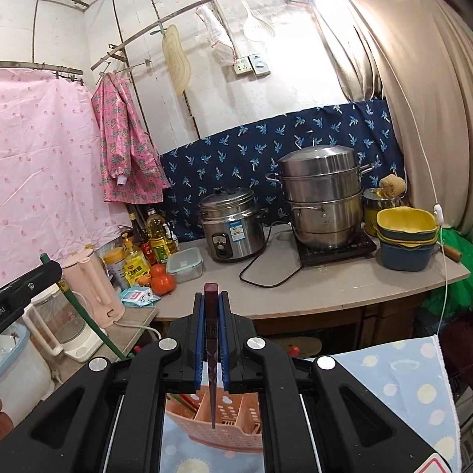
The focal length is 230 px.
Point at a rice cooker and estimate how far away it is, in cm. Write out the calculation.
Position in the image: (229, 214)
Endpoints: (204, 232), (259, 215)
Apparent span = √((259 - 204)² + (232 - 215)²) = 58 px
True span ≈ 22.5 cm
Distance = focal length × true span / apparent span = 230 × 22.5 / 58 = 89.2 cm
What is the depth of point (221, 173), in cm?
105.3
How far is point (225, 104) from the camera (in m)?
0.998
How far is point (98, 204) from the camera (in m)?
1.009
